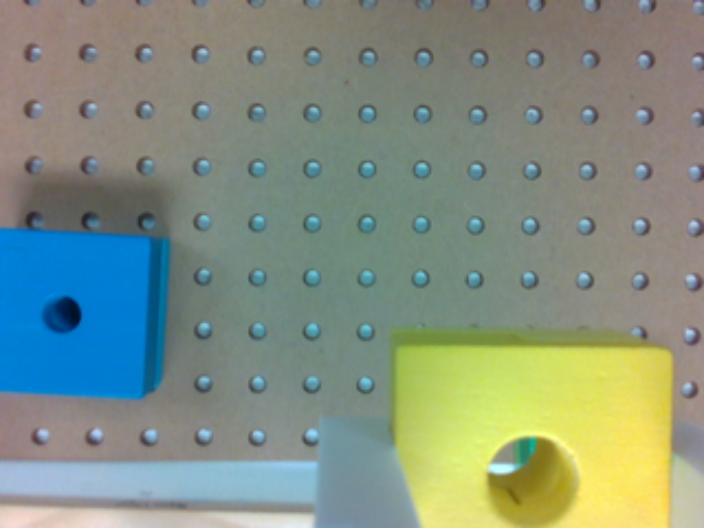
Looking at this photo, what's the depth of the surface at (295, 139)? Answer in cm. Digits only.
30.1
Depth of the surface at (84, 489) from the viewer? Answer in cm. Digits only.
30.6
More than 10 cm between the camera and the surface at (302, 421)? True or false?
true
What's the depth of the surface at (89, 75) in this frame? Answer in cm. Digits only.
30.0
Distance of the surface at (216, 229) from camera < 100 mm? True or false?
false
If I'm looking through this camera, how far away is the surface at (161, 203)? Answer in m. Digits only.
0.302
